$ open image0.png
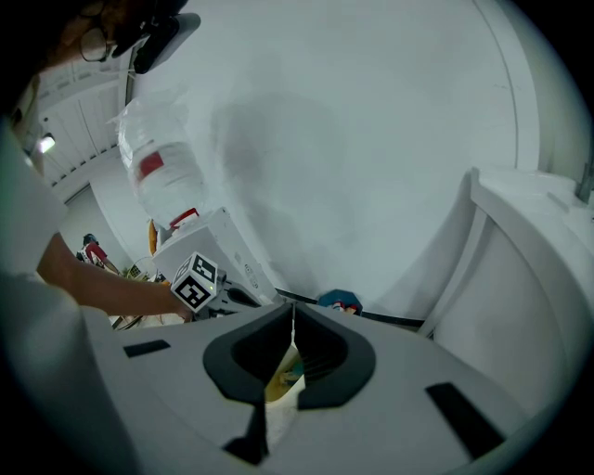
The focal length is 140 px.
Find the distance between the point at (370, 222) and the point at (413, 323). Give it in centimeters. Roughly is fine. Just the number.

66

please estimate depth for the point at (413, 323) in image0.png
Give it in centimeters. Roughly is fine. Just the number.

54

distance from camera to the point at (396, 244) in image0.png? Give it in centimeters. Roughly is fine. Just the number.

39

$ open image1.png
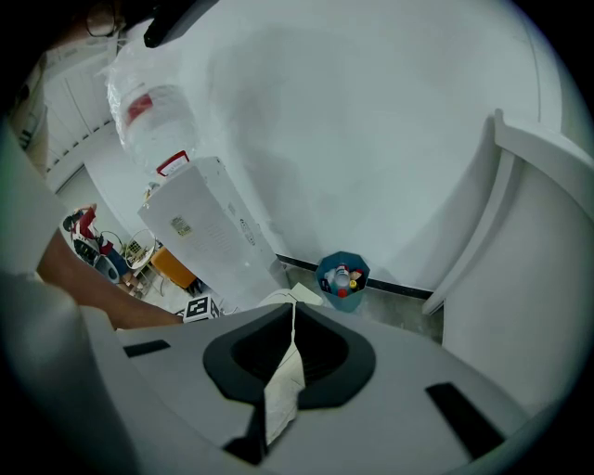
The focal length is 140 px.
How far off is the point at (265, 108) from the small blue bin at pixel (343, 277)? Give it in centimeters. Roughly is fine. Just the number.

69

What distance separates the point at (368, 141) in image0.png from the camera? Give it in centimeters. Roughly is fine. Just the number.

28

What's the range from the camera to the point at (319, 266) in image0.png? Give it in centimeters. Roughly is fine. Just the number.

64

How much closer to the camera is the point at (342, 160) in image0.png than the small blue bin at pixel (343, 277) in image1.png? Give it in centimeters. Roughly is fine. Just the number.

22

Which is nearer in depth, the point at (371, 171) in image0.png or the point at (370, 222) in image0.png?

point at (371, 171) in image0.png

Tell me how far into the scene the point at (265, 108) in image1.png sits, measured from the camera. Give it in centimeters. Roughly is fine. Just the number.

35

